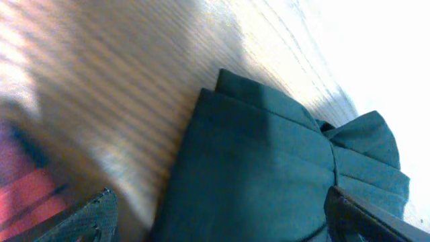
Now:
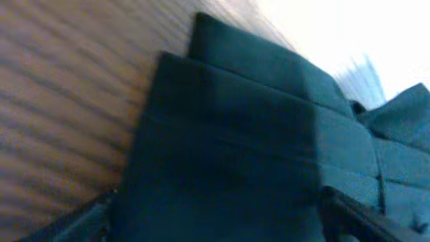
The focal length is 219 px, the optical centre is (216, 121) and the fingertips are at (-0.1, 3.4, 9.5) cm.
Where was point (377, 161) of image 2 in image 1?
[334, 160]
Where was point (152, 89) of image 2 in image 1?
[193, 107]
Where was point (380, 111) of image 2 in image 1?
[342, 130]
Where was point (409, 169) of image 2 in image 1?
[360, 169]
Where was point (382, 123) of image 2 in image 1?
[343, 137]
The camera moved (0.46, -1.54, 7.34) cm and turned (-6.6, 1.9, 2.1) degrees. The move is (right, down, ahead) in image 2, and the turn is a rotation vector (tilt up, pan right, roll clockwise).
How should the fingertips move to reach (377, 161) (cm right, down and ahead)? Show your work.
Same point in image 1: (334, 160)
Lens distortion: small
Corrected for the turn = (334, 160) rotated by (6.6, -1.9, -2.1) degrees = (324, 130)
Parallax in x = 324 − 377 = -53 px
Pixels from centre = 324 − 216 = 108 px
Depth = (focal length × move right − pixels from centre × move ahead) / parallax = (219 × 0.46 − 108 × 7.34) / (-53) = (100.74 − 792.72) / (-53) = -691.98 / (-53) = 13.1 cm
Right of the camera ≈ 9.8 cm
Down from the camera ≈ 2.4 cm
Offset = (right, down, depth) − fingertips = (9.8, 2.4, 13.1) − (-0.1, 3.4, 9.5) = (9.9, -1.0, 3.6) cm
Between the fingers? no
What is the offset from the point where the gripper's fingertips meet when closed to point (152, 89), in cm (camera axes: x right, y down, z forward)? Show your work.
Same point in image 1: (193, 107)
Lens distortion: small
Corrected for the turn = (193, 107) rotated by (6.6, -1.9, -2.1) degrees = (184, 82)
Parallax in x = 184 − 152 = 32 px
Pixels from centre = 184 − 216 = -32 px
Depth = (focal length × move right − pixels from centre × move ahead) / parallax = (219 × 0.46 − (-32) × 7.34) / 32 = (100.74 − (-234.88)) / 32 = 335.62 / 32 = 10.5 cm
Right of the camera = (x − centre x) × depth / focal length = (152 − 216) × 10.5 / 219 = -3.1 cm
Down from the camera = (y − centre y) × depth / focal length = (89 − 121) × 10.5 / 219 = -1.5 cm
Offset = (right, down, depth) − fingertips = (-3.1, -1.5, 10.5) − (-0.1, 3.4, 9.5) = (-3.0, -4.9, 1.0) cm
Between the fingers? no
